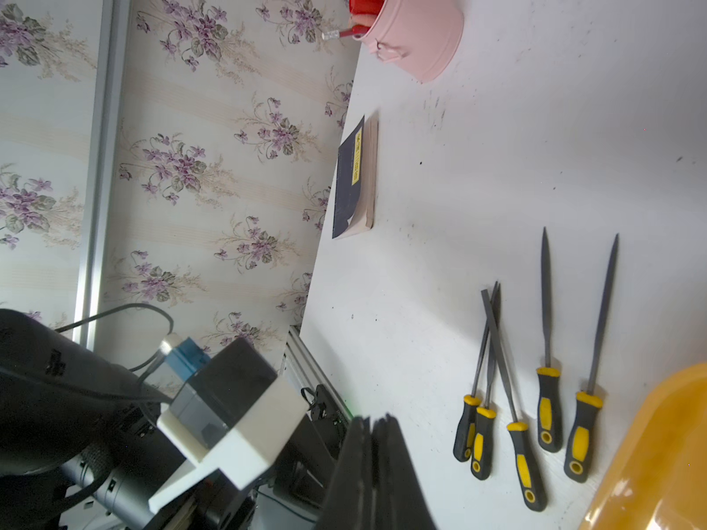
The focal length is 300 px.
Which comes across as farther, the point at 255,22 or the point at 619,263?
the point at 255,22

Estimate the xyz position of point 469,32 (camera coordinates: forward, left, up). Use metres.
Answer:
(0.367, -0.147, 0.274)

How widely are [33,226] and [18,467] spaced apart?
521mm

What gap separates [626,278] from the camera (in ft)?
0.694

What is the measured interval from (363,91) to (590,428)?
0.577 meters

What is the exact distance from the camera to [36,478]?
176mm

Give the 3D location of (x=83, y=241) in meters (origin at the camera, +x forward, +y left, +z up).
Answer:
(0.520, 0.450, 0.037)

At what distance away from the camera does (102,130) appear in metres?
0.499

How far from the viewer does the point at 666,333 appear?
191 millimetres

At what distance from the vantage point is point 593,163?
0.780 ft

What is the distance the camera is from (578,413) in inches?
8.61

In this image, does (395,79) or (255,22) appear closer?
(395,79)

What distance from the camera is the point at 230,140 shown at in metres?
0.604

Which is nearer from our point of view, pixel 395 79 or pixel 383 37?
pixel 383 37

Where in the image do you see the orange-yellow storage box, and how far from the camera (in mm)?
(700, 436), 171 mm

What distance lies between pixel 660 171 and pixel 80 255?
751 millimetres

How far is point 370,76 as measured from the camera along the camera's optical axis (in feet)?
1.833

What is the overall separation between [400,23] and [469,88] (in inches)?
4.22
